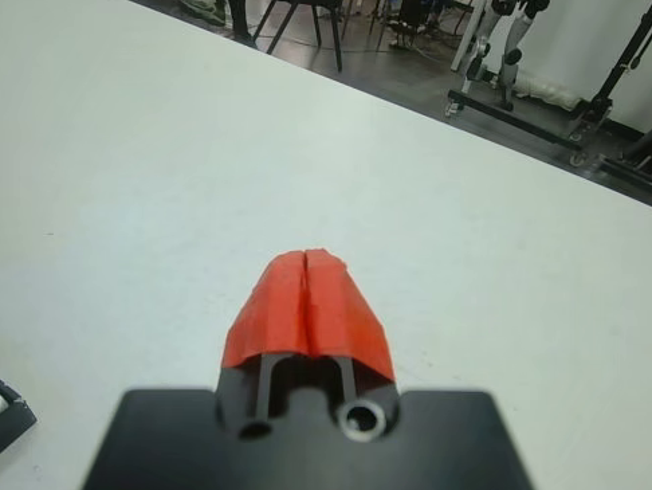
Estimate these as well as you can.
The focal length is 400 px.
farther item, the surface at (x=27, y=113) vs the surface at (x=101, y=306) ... the surface at (x=27, y=113)
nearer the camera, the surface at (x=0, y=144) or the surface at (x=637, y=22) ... the surface at (x=0, y=144)
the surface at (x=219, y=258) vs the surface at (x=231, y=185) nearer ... the surface at (x=219, y=258)
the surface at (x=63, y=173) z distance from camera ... 12 inches
